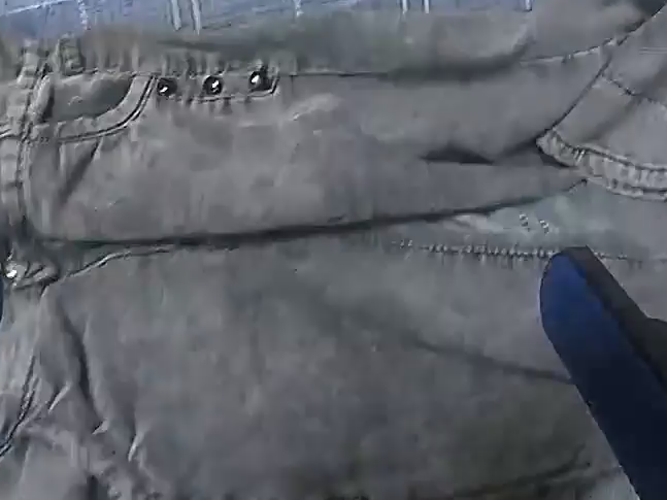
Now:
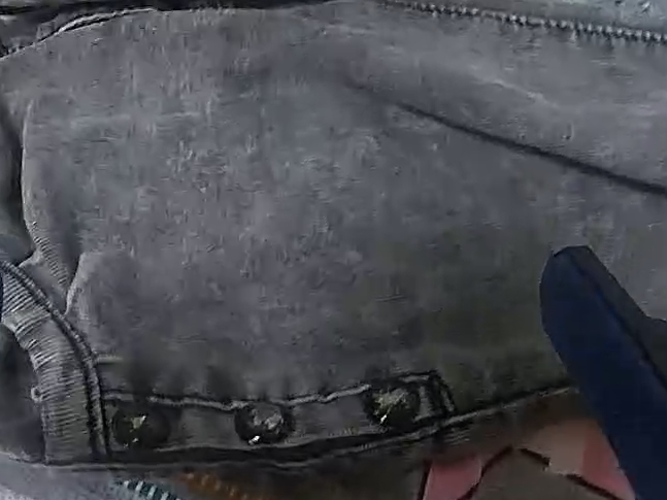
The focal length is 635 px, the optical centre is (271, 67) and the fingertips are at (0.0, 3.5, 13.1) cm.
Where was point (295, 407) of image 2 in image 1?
out of view
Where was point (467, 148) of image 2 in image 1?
[398, 350]
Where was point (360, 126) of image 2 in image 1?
[324, 336]
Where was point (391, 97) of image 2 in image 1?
[346, 314]
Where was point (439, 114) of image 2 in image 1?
[380, 326]
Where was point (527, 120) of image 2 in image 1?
[442, 328]
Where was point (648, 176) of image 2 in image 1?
[526, 364]
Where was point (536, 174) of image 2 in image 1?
[446, 366]
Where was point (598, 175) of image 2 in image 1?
[491, 365]
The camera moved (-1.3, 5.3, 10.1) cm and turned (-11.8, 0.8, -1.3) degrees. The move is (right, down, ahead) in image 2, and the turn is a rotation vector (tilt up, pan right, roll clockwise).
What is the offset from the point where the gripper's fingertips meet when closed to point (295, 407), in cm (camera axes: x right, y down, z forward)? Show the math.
Same point in image 1: out of view, so can't triangulate
Depth ≈ 15.0 cm
Right of the camera ≈ 0.6 cm
Down from the camera ≈ 8.9 cm
From the fingertips = (right, down, depth) - fingertips = (0.6, 8.9, 15.0) - (0.0, 3.5, 13.1) = (0.6, 5.4, 1.9) cm
Between the fingers? no
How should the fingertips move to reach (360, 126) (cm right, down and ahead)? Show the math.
Same point in image 1: (324, 336)
Lens distortion: too large to triangulate
Depth ≈ 20.0 cm
Right of the camera = (x - centre x) × depth / focal length = (360 - 271) × 20.0 / 635 = 2.8 cm
Down from the camera = (y - centre y) × depth / focal length = (126 - 67) × 20.0 / 635 = 1.9 cm
From the fingertips = (right, down, depth) - fingertips = (2.8, 1.9, 20.0) - (0.0, 3.5, 13.1) = (2.8, -1.6, 6.9) cm
Between the fingers? no
